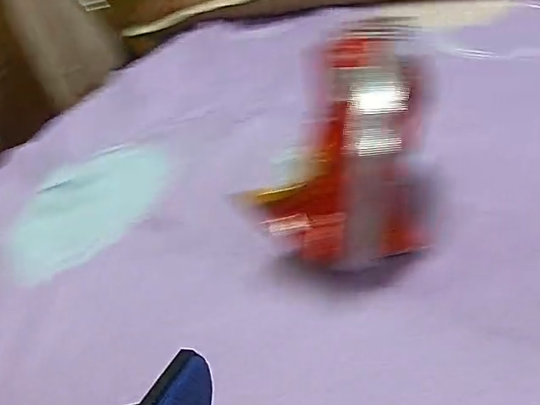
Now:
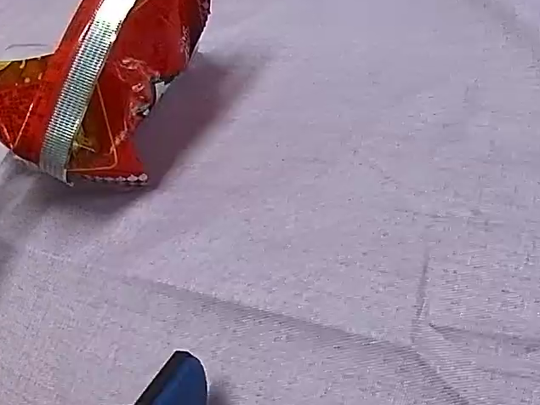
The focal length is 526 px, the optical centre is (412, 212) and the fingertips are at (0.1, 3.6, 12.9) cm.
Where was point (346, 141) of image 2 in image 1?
out of view
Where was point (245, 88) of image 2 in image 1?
[477, 196]
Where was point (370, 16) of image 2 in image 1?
out of view
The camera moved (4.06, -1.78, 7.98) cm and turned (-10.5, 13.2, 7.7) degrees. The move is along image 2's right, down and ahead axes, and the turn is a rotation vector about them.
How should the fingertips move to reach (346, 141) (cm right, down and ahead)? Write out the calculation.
Same point in image 1: out of view, so can't triangulate
Depth ≈ 16.8 cm
Right of the camera = (x - centre x) * depth / focal length = (346 - 412) * 16.8 / 526 = -2.1 cm
Down from the camera = (y - centre y) * depth / focal length = (141 - 212) * 16.8 / 526 = -2.3 cm
Offset = (right, down, depth) - fingertips = (-2.1, -2.3, 16.8) - (0.1, 3.6, 12.9) = (-2.2, -5.9, 3.9) cm
Would the fingertips close on that exact spot? no
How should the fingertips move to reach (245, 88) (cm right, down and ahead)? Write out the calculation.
Same point in image 1: (477, 196)
Lens distortion: too large to triangulate
Depth ≈ 19.4 cm
Right of the camera ≈ -6.6 cm
Down from the camera ≈ -4.8 cm
Offset = (right, down, depth) - fingertips = (-6.6, -4.8, 19.4) - (0.1, 3.6, 12.9) = (-6.7, -8.4, 6.5) cm
Would the fingertips close on that exact spot? no
